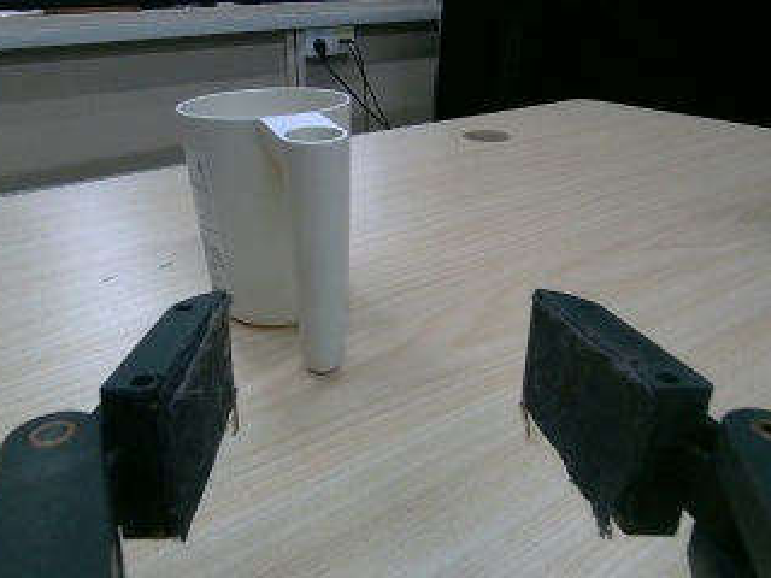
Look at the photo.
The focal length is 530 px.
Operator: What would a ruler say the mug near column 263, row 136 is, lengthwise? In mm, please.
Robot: 118
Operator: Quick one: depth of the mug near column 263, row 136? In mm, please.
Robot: 199
